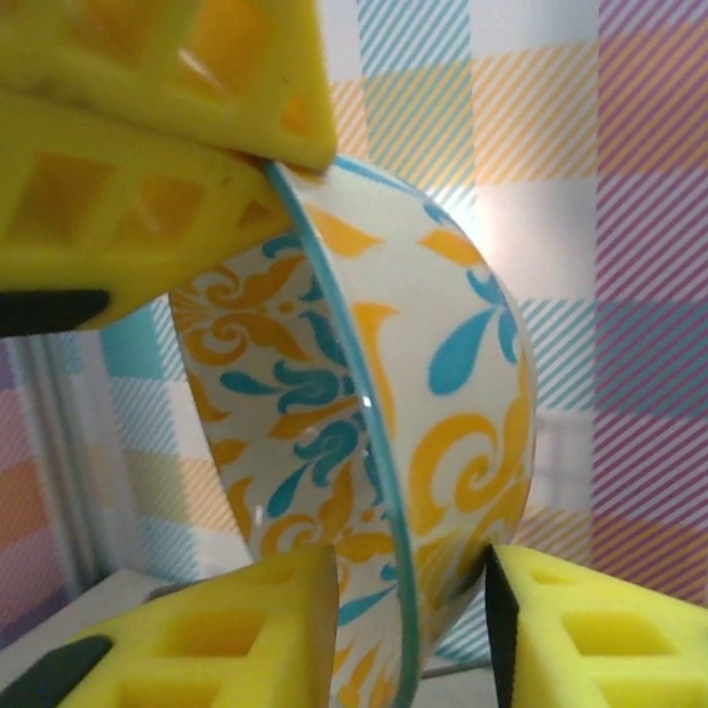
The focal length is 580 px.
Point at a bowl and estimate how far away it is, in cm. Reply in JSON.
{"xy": [359, 360], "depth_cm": 6.5}
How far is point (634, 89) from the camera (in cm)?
37.9
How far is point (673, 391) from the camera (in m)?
0.420
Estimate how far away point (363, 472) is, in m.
0.167
